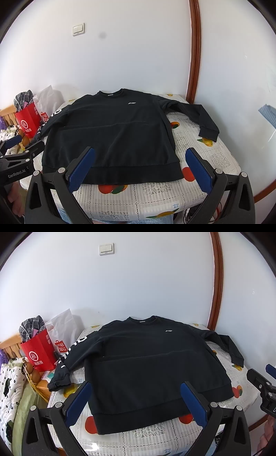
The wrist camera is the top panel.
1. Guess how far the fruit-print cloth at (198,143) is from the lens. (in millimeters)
365mm.
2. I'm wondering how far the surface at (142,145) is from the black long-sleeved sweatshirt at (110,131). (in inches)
5.5in.
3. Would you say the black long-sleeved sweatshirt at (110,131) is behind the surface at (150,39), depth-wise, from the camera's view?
Nope.
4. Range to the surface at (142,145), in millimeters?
343mm.
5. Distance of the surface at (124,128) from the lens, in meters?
0.408m.
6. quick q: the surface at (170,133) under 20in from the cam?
Yep.
